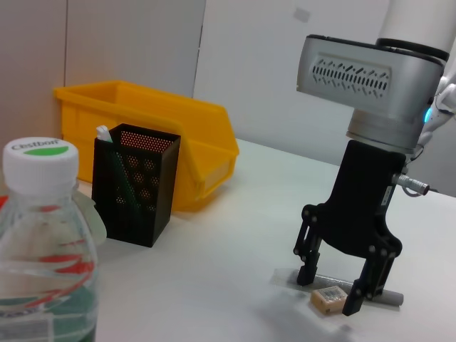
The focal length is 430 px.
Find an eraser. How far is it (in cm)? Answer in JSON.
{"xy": [328, 298], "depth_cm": 41.4}
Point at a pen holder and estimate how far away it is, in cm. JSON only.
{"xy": [137, 184], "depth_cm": 44.5}
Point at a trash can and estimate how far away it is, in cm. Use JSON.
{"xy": [174, 142], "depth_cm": 46.6}
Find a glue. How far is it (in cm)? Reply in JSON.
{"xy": [388, 296], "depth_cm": 44.2}
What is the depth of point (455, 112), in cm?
186.7
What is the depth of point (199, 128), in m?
0.636
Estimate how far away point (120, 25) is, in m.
0.641
